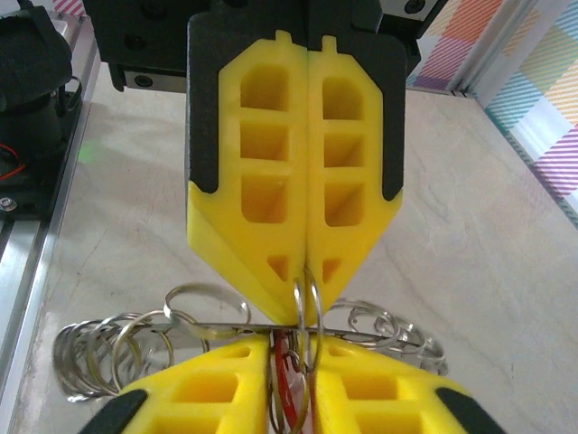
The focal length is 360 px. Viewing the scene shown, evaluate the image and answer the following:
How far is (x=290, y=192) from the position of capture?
0.08 metres

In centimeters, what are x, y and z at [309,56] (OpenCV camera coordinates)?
(0.6, -3.7, 8.0)

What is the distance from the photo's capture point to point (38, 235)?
33.5cm

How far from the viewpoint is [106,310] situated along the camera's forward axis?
12.11 inches

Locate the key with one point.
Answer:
[287,387]

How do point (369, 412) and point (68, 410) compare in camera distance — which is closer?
point (369, 412)

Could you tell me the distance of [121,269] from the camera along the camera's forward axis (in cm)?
33.3

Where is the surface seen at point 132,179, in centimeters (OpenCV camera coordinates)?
(-17.3, -4.4, 40.0)

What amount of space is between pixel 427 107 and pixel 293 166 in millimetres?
677

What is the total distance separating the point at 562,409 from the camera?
0.35m

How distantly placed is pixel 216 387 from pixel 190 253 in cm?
30.0

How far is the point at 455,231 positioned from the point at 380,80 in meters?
0.44

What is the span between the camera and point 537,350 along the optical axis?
1.275 feet

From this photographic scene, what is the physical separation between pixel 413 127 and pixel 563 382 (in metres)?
0.41

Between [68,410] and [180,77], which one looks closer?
[180,77]

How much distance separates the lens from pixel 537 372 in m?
0.37

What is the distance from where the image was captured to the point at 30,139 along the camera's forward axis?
35.3cm

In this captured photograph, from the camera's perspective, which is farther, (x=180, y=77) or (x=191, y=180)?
(x=180, y=77)
